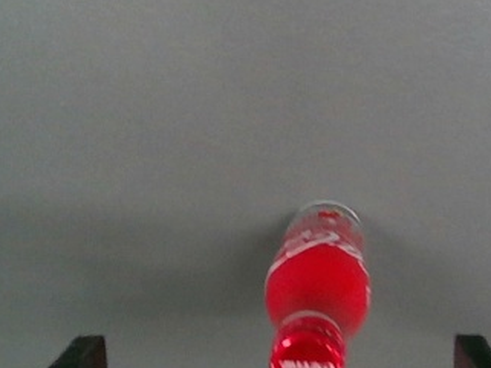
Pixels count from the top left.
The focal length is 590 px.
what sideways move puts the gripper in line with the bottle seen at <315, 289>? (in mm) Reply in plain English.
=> The lateral move that lines the hand up with the bottle seen at <315, 289> is 11 millimetres to the right.
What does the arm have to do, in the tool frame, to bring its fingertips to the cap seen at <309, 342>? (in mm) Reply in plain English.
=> The TCP reaches the cap seen at <309, 342> after a tool-frame translation of 9 millimetres to the right, 30 millimetres down and 64 millimetres forward.
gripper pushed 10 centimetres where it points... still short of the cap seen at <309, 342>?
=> No
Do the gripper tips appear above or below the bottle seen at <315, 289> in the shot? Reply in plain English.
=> The gripper tips appear below the bottle seen at <315, 289> in the shot.
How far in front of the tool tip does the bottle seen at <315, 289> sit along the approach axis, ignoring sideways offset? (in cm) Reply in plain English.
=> The axial distance from the jaws to the bottle seen at <315, 289> is 10.6 centimetres.
